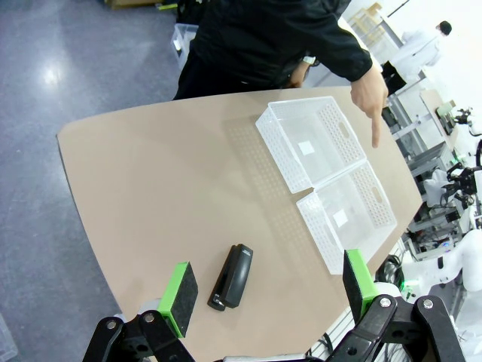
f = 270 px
- Give me the range from the camera to the stapler @ (232,275).
[A] 8.3 centimeters [B] 14.3 centimeters [C] 24.7 centimeters [D] 42.6 centimeters
- [D]
- Measure the stapler @ (232,275) for me, longest side.
[A] 38.3 centimeters [B] 67.8 centimeters [C] 12.3 centimeters [D] 21.7 centimeters
- [C]
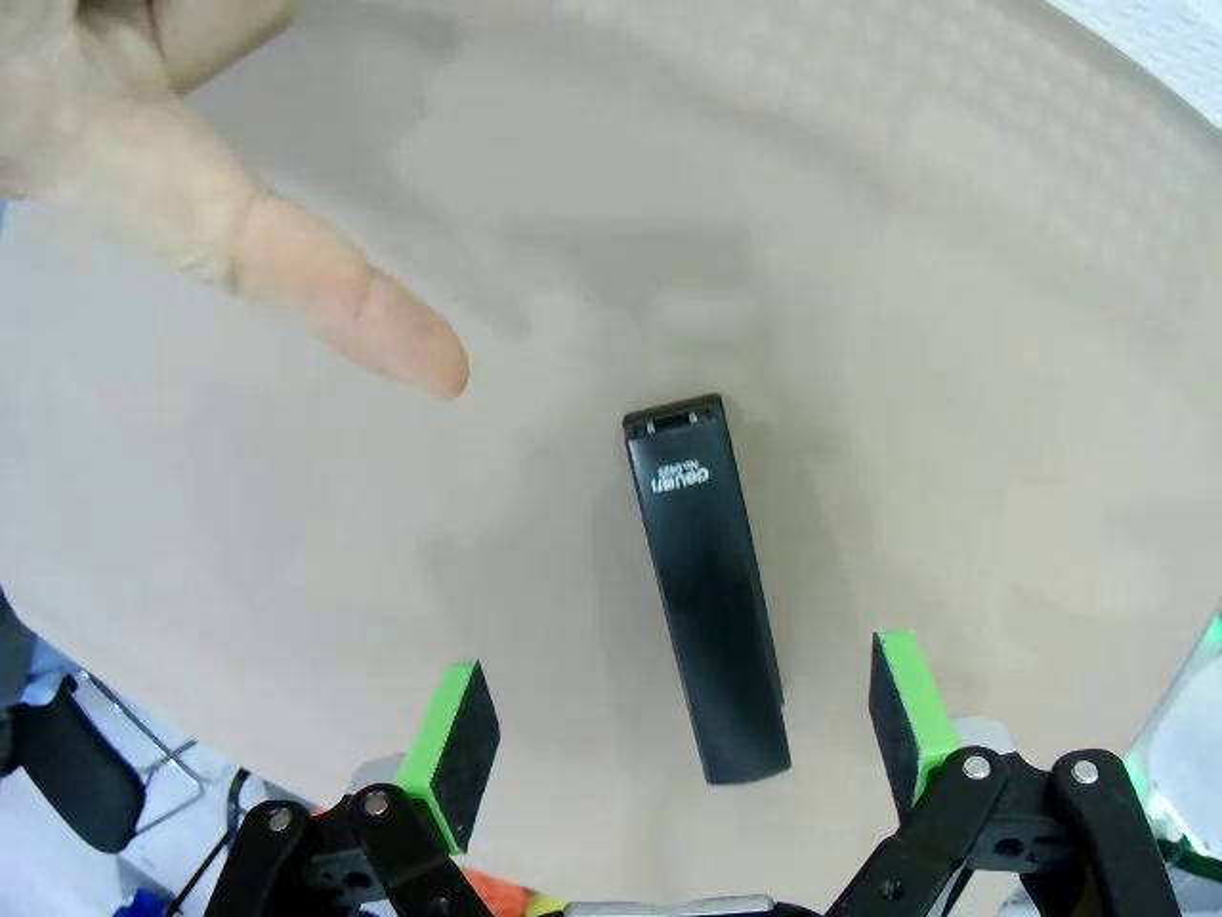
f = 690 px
- Give me the range from the camera to the stapler @ (707,583).
[A] 19.2 centimeters [B] 28.3 centimeters
- [A]
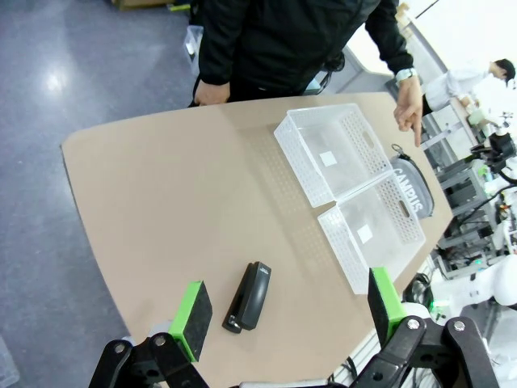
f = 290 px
- Give me the range from the camera to the stapler @ (250,294).
[A] 20.1 centimeters [B] 90.5 centimeters [C] 192.0 centimeters [D] 42.7 centimeters
- [D]
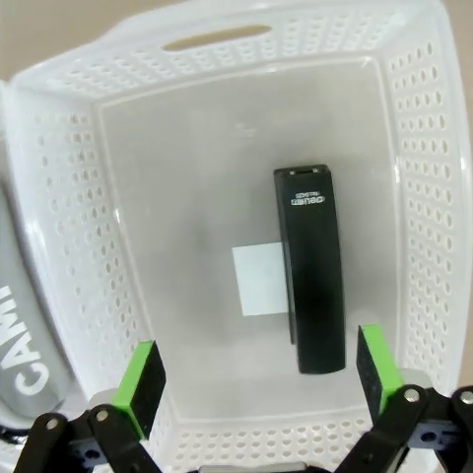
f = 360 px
- Give me the range from the camera to the stapler @ (308,267).
[A] 8.4 centimeters [B] 18.0 centimeters [C] 38.9 centimeters [D] 83.7 centimeters
- [B]
